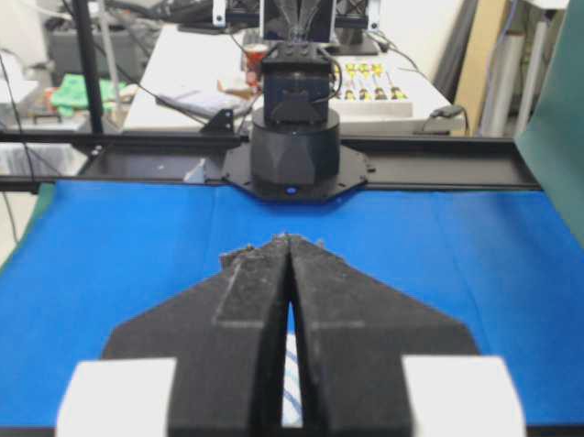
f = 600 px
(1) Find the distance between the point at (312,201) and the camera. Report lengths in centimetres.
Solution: Close to 71.3 centimetres.
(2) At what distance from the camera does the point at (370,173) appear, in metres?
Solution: It's roughly 0.798 metres from the lens.
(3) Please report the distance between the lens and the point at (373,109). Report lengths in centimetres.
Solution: Its depth is about 115.4 centimetres.
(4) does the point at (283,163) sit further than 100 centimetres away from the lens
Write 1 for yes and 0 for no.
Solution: 0
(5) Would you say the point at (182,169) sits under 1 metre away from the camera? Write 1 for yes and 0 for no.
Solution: 1
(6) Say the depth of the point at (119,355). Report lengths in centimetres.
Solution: Depth: 8.0 centimetres.
